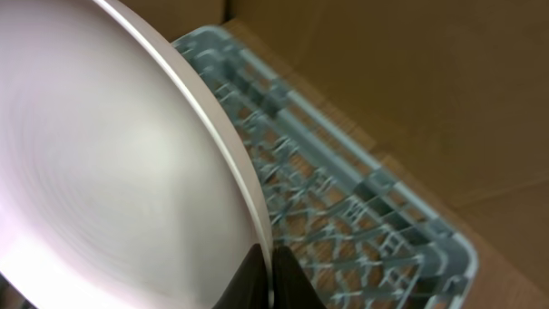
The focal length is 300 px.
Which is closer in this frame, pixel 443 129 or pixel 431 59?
pixel 431 59

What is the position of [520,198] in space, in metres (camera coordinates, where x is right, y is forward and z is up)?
(0.345, 0.415, -0.062)

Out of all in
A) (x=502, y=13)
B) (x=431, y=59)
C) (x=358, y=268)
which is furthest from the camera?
(x=358, y=268)

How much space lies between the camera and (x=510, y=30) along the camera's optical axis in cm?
30.5

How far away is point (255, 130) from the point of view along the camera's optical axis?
49.0cm

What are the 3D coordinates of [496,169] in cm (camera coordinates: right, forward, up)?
(31.0, 41.2, -2.2)

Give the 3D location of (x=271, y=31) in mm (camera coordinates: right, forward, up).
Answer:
(-5, 537, 226)

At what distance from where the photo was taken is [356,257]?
0.43 m

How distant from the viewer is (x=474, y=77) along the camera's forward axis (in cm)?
35.5

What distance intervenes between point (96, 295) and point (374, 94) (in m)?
0.44

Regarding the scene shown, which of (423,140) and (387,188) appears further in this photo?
(423,140)

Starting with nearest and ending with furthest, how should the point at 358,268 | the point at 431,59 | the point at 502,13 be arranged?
1. the point at 502,13
2. the point at 431,59
3. the point at 358,268

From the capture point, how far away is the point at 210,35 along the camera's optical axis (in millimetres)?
437

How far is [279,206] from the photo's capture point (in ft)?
1.45

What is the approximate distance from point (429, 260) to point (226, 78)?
0.43m

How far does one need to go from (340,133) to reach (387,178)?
89mm

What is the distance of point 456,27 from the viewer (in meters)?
0.33

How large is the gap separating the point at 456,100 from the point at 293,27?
273 millimetres

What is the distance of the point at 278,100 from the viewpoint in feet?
1.48

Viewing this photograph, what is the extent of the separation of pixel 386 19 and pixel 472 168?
0.25 m

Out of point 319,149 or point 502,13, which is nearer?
point 502,13

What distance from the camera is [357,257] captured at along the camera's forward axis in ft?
1.42

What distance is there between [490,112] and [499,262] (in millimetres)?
279
